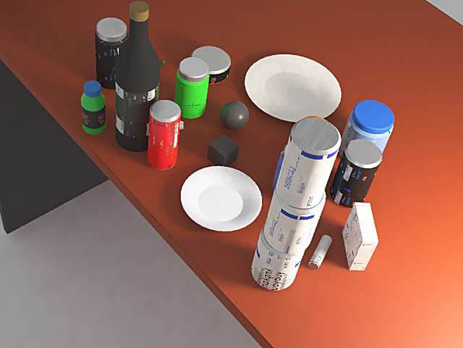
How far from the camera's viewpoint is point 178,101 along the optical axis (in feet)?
4.419

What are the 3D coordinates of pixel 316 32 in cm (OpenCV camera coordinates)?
(19.3, -32.0, 159.3)

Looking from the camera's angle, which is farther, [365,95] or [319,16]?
[319,16]

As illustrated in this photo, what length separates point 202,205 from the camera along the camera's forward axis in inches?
48.74

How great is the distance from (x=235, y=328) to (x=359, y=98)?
33.55 inches

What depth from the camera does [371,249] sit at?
114.7 centimetres

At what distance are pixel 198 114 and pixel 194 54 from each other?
15.3 cm

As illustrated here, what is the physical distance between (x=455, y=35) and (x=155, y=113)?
83.5 cm

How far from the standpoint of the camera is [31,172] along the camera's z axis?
6.598ft

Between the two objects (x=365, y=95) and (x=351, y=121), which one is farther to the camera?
(x=365, y=95)

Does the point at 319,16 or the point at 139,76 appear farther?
the point at 319,16

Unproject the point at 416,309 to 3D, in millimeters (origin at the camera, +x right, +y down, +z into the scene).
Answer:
(306, 223, 1160)

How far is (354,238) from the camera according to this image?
3.846 feet

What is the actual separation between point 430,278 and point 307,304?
22.8 cm

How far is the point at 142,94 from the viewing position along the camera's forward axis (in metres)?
1.192

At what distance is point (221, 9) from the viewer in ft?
5.266

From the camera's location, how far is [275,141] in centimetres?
136.4
